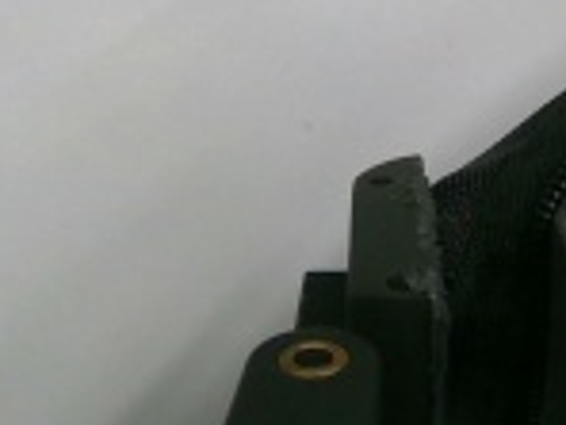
What depth does the camera see the point at column 63, row 292 at? Close to 17.2 centimeters.
Is the point at column 411, row 124 more than 30 centimeters from where the picture was taken? Return a boolean. False
Give me the range from the camera to the point at column 231, row 70. Roughly 20.1 centimeters.
